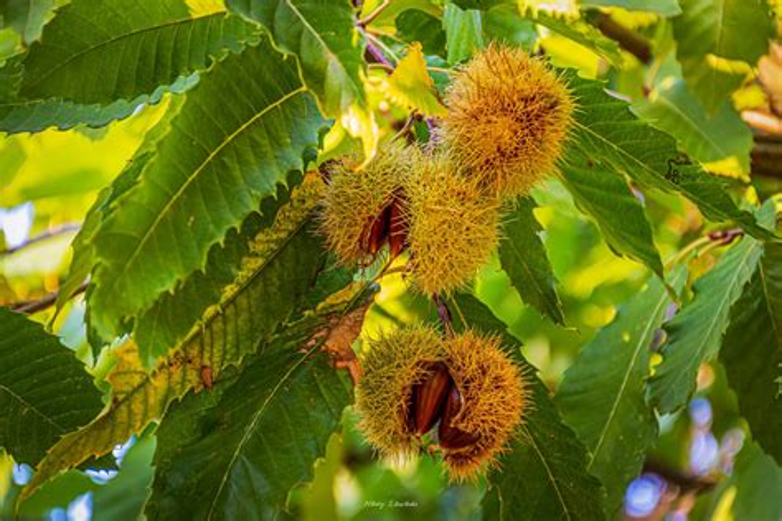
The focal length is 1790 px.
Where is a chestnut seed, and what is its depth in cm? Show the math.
Location: (429, 399)
Opposite edges: (416, 434), (442, 363)
Apparent size = sqrt((442 - 416)**2 + (434 - 363)**2) = 76 px
True size ~ 2.8 cm
Depth = focal length * true size / apparent size = 1790 * 2.8 / 76 = 65.9 cm
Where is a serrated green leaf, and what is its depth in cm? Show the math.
Location: (205, 343)
Opposite edges: (23, 495), (314, 238)
Apparent size = sqrt((314 - 23)**2 + (495 - 238)**2) = 388 px
True size ~ 15.1 cm
Depth = focal length * true size / apparent size = 1790 * 15.1 / 388 = 69.7 cm
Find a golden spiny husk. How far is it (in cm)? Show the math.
Location: (507, 119)
Opposite edges: (502, 46), (512, 195)
Apparent size = sqrt((512 - 502)**2 + (195 - 46)**2) = 149 px
True size ~ 5.5 cm
Depth = focal length * true size / apparent size = 1790 * 5.5 / 149 = 66.1 cm
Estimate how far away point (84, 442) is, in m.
0.68
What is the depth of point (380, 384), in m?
0.68
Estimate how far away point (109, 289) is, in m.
0.58
